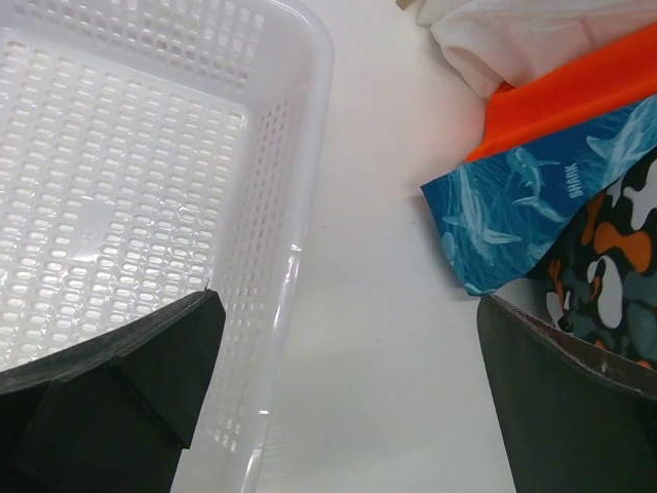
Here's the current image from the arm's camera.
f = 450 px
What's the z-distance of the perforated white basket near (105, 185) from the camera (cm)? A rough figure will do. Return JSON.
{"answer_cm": 35}
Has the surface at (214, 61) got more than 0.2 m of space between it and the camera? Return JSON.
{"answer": true}
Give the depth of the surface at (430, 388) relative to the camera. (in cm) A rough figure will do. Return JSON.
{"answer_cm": 41}
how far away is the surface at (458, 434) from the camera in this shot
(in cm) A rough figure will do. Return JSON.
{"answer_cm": 41}
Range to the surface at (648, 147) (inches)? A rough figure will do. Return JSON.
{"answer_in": 11}
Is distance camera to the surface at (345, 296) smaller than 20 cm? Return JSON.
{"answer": false}
